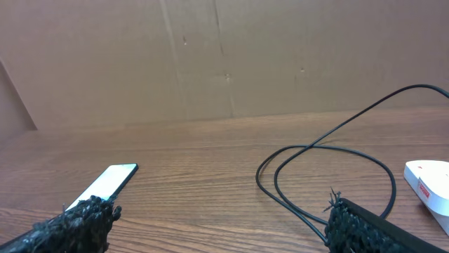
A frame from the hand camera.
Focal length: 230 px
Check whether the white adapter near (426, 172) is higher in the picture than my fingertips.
yes
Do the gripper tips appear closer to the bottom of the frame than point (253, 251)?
no
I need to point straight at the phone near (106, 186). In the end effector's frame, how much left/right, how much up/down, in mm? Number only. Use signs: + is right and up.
[-228, -221]
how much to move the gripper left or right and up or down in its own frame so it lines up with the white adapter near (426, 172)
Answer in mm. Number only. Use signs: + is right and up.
[266, -108]
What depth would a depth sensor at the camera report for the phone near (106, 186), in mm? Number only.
443
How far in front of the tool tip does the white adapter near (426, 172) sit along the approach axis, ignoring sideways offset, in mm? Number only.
174
